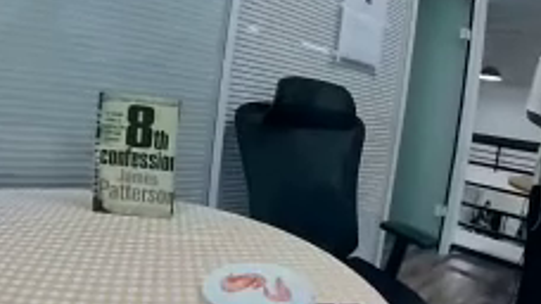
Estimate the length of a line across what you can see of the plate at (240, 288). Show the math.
Real span ≈ 15.3 cm
Opposite edges: (202, 290), (312, 290)
Apparent span = 312 − 202 = 110 px
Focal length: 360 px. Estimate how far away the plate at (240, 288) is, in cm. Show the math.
Distance from the camera = focal length × real span ÷ apparent span = 360 × 15.3 ÷ 110 = 50.1 cm
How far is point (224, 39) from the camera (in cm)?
113.7
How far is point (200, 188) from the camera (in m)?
1.151
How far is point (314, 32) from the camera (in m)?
1.414
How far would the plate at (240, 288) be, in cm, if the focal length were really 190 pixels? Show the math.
Distance from the camera = focal length × real span ÷ apparent span = 190 × 15.3 ÷ 110 = 26.4 cm
